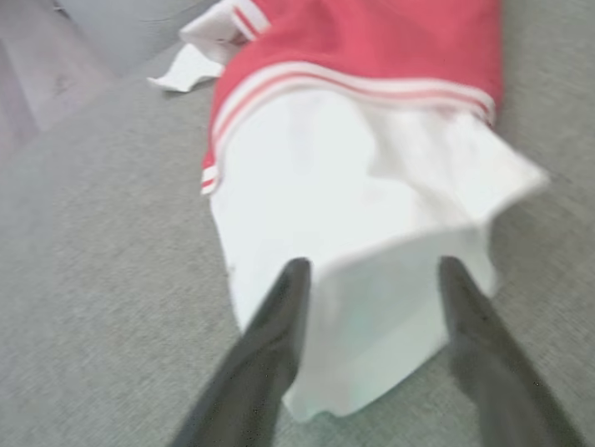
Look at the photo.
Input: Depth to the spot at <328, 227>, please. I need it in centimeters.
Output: The depth of the spot at <328, 227> is 13 centimeters.
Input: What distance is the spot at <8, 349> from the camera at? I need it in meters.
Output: The spot at <8, 349> has a depth from the camera of 0.20 meters.
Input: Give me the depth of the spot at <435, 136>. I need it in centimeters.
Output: The spot at <435, 136> appears at a camera distance of 15 centimeters.
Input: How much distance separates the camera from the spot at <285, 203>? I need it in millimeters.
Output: The spot at <285, 203> has a depth from the camera of 146 millimeters.
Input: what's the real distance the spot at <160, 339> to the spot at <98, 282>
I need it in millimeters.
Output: Measured in 3D, the distance from the spot at <160, 339> to the spot at <98, 282> is 52 millimeters.
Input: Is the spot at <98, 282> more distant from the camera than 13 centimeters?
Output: yes
